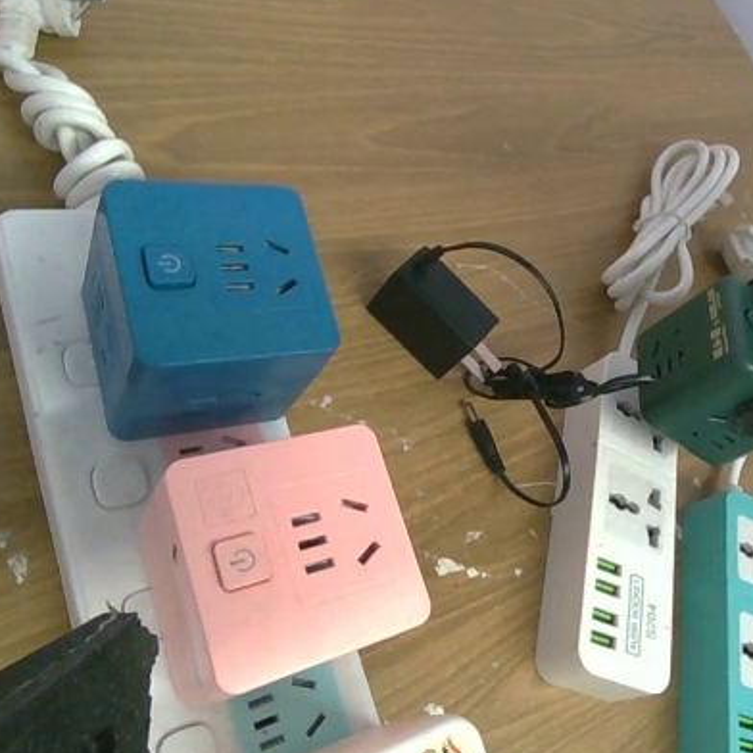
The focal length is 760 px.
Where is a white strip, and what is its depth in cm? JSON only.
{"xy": [613, 544], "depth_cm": 32.9}
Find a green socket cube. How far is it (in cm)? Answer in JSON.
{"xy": [715, 364], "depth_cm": 30.9}
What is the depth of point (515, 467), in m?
0.356
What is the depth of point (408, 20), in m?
0.450
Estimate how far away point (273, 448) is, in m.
0.201
